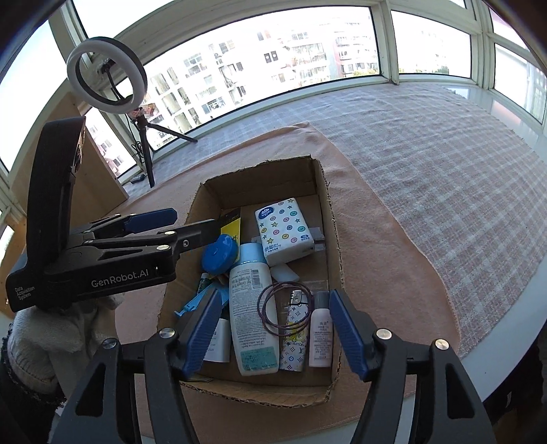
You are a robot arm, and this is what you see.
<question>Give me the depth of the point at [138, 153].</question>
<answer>Approximately 19.7 inches.</answer>
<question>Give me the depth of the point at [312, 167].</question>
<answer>Approximately 10.2 inches.</answer>
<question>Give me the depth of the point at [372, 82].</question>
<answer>Approximately 20.4 inches.</answer>
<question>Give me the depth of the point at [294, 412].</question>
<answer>Approximately 6.0 inches.</answer>
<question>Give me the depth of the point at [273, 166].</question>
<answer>Approximately 10.4 inches.</answer>
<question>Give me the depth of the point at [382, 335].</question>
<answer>Approximately 2.7 inches.</answer>
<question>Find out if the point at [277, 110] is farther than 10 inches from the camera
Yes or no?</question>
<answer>Yes.</answer>
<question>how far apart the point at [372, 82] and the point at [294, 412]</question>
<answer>Approximately 33.4 inches.</answer>
